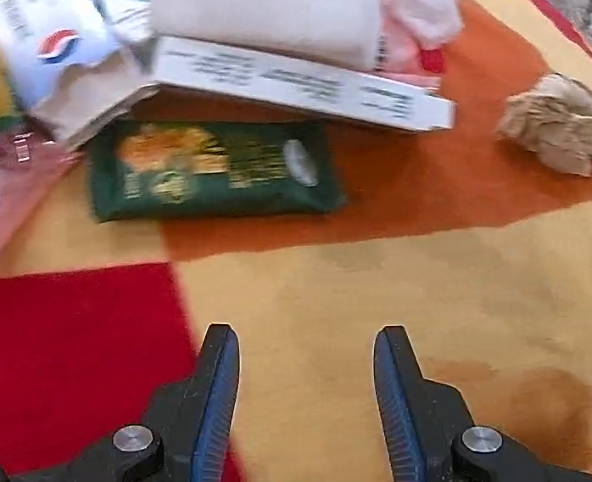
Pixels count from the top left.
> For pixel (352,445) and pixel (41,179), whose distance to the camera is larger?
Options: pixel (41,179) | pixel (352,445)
pixel (41,179)
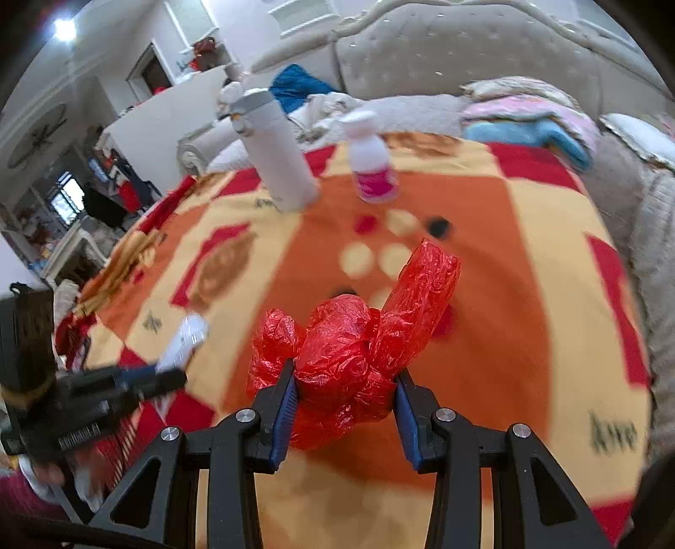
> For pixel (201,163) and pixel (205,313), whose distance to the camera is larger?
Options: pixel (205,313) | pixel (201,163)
pixel (201,163)
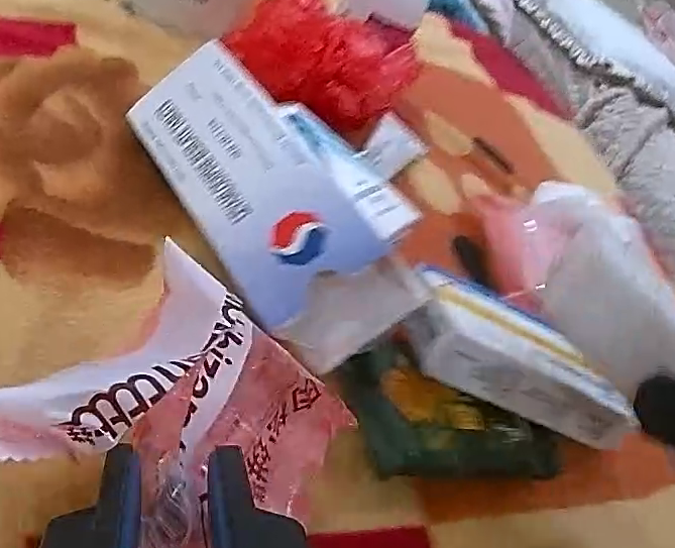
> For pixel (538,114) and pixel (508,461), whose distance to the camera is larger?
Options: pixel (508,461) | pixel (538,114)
pixel (538,114)
